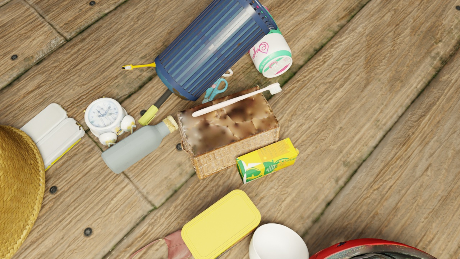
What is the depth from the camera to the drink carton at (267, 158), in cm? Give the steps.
Opposite edges: (238, 172), (297, 148)
Real span across the view: about 12.9 cm
Span in pixels = sqrt((297 - 238)^2 + (172 - 148)^2) = 64 px
Focal length: about 330 px
Depth = focal length * real span / span in pixels = 330 * 12.9 / 64 = 66.5 cm
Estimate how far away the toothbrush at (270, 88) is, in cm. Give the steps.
Opposite edges: (193, 116), (280, 86)
Real span across the view: about 17.6 cm
Span in pixels = sqrt((280 - 193)^2 + (116 - 86)^2) = 92 px
Depth = focal length * real span / span in pixels = 330 * 17.6 / 92 = 63.1 cm
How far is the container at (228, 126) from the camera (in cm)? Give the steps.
Opposite edges: (181, 149), (271, 109)
Real span across the view: about 20.1 cm
Span in pixels = sqrt((271 - 181)^2 + (149 - 109)^2) = 98 px
Depth = focal length * real span / span in pixels = 330 * 20.1 / 98 = 67.7 cm
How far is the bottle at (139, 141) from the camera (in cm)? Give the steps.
Opposite edges: (106, 165), (175, 120)
Real span across the view: about 17.2 cm
Span in pixels = sqrt((175 - 106)^2 + (165 - 120)^2) = 82 px
Depth = focal length * real span / span in pixels = 330 * 17.2 / 82 = 69.2 cm
